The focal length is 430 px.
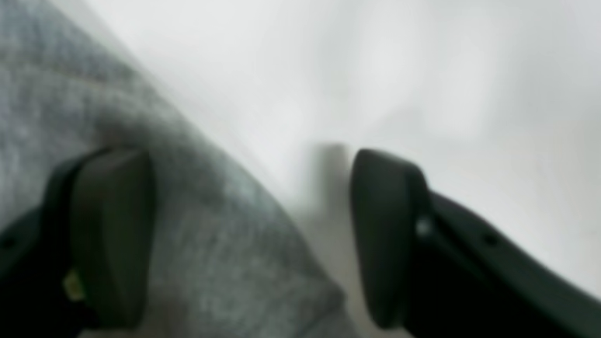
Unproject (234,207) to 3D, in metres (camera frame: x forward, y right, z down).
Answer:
(0.103, -0.016, 0.009)

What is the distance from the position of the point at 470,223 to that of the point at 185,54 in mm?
88

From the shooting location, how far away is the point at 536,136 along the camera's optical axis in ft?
0.397

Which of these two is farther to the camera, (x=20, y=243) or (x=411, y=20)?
(x=411, y=20)

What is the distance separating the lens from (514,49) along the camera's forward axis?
0.123 metres

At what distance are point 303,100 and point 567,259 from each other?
8.2 cm

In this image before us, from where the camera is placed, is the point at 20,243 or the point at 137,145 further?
the point at 137,145

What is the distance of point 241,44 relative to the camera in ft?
0.403

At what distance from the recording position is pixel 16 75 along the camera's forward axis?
103 mm

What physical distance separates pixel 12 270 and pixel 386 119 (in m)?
0.096

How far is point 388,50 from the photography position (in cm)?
12.3

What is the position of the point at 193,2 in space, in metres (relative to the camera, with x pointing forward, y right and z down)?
(0.123, -0.031, -0.048)

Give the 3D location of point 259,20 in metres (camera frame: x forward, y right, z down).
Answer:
(0.123, -0.012, -0.042)

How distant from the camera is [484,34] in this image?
12.3 cm

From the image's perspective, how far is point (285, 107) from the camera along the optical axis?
122 mm

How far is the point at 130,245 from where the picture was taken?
89 millimetres

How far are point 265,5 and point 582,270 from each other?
0.111 meters

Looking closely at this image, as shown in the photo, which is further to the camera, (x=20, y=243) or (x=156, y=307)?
(x=156, y=307)

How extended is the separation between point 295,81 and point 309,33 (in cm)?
1.4

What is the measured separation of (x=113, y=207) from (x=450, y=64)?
0.095 m

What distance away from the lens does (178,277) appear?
0.335ft
